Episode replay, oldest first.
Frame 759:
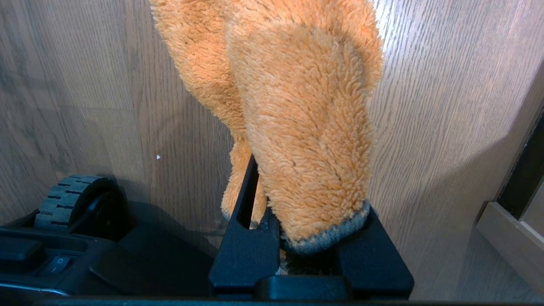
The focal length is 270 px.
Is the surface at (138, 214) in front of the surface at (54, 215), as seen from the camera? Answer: No.
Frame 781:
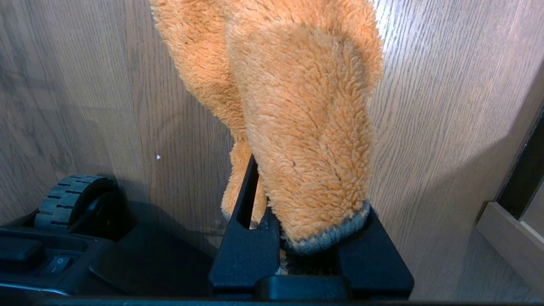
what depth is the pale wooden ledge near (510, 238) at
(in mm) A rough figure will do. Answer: 374mm.
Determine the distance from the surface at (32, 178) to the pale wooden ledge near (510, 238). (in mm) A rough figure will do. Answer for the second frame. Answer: 788mm.
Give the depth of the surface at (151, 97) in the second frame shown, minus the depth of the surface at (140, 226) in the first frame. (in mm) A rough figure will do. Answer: -90mm.
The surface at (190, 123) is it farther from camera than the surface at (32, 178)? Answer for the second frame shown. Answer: No.
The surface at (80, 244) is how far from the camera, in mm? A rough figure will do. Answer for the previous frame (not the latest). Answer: 345mm.
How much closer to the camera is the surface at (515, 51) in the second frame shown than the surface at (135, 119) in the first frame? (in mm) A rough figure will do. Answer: 108mm.
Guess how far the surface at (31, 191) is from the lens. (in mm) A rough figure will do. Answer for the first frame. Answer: 523mm.
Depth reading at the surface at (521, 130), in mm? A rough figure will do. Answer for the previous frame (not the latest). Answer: 366mm.
